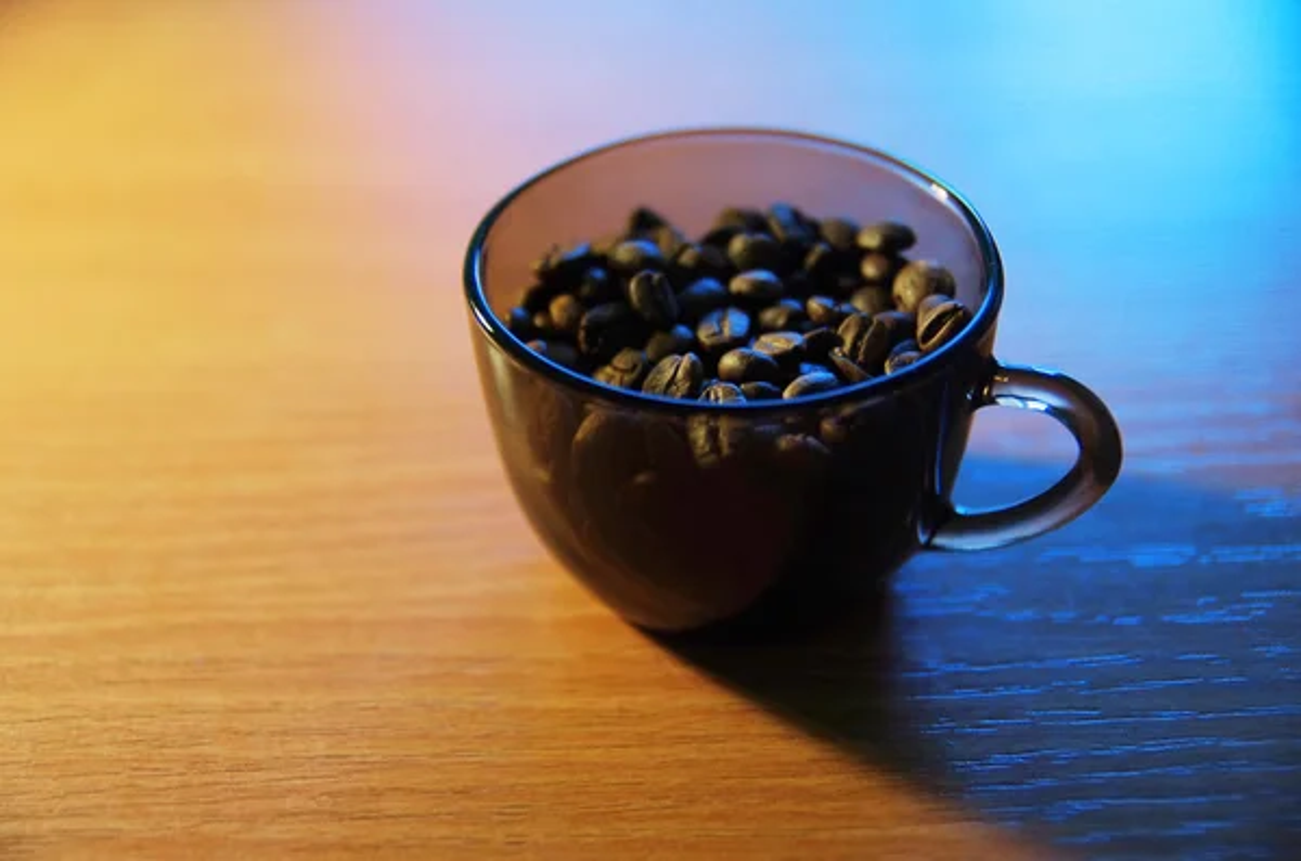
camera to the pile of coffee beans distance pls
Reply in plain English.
Estimated at 350 mm.
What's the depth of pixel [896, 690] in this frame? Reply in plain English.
327 mm from the camera.
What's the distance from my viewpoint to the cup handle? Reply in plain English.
Somewhere near 317 mm.
